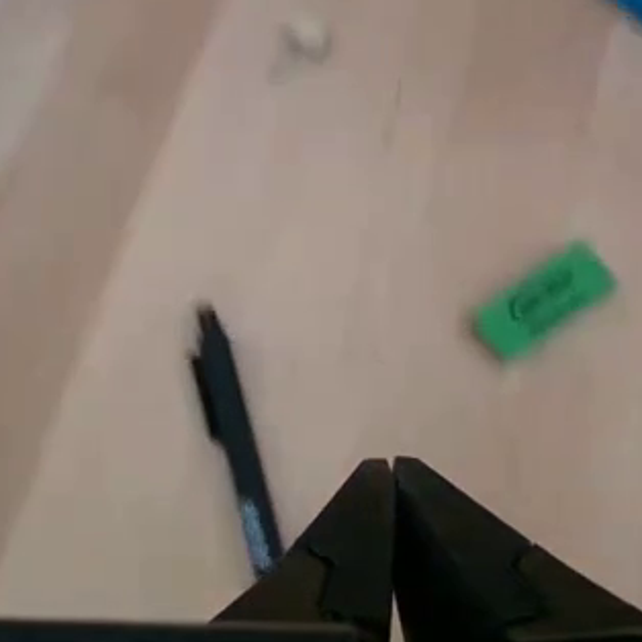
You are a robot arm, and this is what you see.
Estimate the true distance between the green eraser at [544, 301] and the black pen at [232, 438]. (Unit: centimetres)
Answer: 11.1 cm
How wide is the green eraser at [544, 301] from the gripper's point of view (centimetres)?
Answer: 2.1 cm
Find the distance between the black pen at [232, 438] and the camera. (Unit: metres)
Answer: 0.205 m
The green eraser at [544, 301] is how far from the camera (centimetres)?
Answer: 21.8 cm
